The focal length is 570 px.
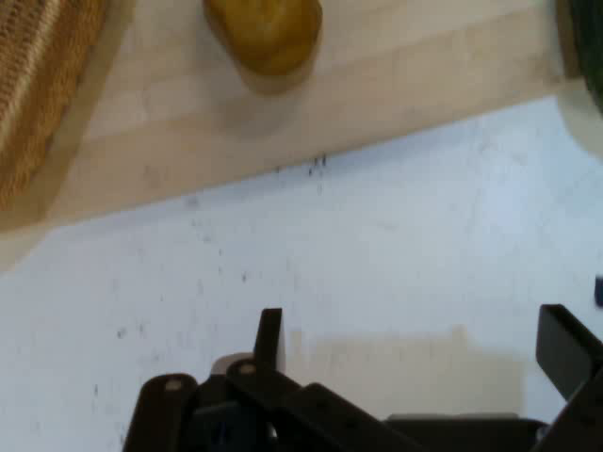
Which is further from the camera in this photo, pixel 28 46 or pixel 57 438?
pixel 57 438

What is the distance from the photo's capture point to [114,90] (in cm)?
36.1

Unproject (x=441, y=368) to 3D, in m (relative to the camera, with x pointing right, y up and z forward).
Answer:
(0.080, -0.083, 0.329)

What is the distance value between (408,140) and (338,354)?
133 mm

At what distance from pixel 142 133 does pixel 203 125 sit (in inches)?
1.57

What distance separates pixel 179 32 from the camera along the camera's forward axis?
351 millimetres

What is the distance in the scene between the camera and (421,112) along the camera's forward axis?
32.6 centimetres

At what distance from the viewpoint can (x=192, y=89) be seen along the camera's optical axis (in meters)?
0.350

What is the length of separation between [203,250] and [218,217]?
0.076ft

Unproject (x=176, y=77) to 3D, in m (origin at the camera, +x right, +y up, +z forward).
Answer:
(-0.077, 0.091, 0.352)

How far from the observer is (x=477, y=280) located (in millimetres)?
325

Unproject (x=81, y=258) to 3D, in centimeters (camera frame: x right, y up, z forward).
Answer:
(-14.6, -2.2, 37.9)

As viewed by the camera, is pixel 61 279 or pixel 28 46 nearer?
pixel 28 46

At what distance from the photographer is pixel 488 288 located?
324mm

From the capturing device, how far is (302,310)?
34.7 centimetres

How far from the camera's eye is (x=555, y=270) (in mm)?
316

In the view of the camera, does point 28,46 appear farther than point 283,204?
No

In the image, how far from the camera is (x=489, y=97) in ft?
1.045

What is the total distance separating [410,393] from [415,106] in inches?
6.52

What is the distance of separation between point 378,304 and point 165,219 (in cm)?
14.5

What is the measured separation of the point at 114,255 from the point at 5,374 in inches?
4.58
